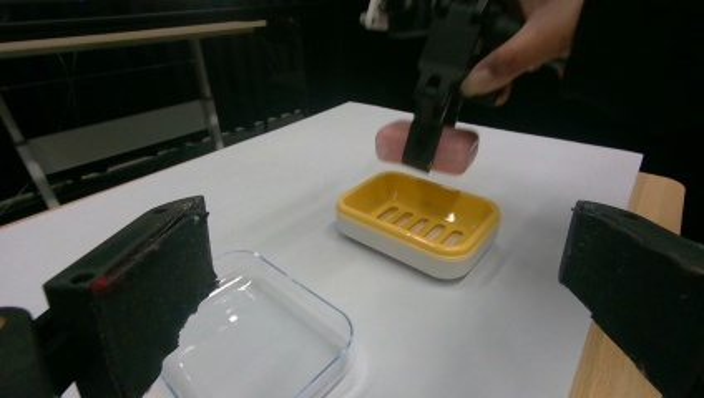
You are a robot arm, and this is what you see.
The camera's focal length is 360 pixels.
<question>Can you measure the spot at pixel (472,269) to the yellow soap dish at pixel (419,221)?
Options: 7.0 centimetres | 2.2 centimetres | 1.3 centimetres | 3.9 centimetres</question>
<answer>7.0 centimetres</answer>
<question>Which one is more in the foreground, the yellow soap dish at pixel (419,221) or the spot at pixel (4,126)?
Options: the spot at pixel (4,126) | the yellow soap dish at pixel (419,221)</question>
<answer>the yellow soap dish at pixel (419,221)</answer>
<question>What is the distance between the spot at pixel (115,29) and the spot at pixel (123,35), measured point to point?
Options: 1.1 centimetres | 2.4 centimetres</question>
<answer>2.4 centimetres</answer>
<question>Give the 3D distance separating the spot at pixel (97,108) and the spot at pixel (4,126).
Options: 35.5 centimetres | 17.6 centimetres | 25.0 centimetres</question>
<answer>35.5 centimetres</answer>
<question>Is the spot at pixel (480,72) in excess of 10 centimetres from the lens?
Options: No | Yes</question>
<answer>Yes</answer>
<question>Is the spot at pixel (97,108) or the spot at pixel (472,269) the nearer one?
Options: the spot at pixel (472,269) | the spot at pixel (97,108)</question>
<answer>the spot at pixel (472,269)</answer>
